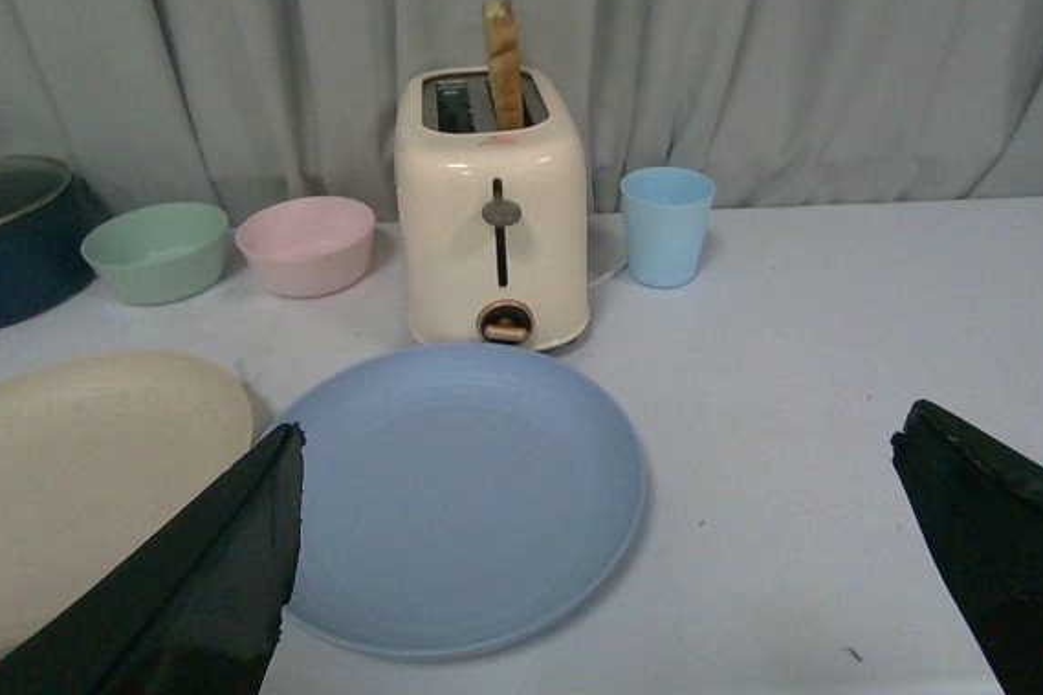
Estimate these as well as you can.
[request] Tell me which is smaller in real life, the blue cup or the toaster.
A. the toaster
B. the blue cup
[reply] B
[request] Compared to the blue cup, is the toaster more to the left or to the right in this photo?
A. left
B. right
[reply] A
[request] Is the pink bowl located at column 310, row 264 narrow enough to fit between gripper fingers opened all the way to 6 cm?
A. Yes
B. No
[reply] B
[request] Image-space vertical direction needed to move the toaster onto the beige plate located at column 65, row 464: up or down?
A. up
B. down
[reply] B
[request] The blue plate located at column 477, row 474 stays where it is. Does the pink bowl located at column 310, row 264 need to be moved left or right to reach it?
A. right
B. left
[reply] A
